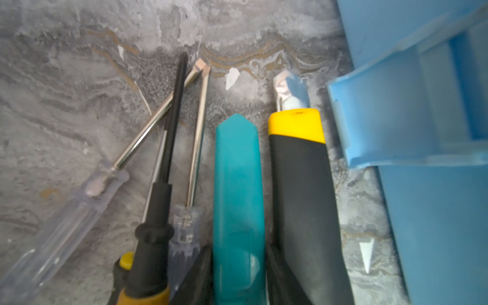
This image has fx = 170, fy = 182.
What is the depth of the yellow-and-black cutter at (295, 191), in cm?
9.2
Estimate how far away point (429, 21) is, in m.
0.063
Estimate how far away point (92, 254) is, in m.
0.092
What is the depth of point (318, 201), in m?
0.090
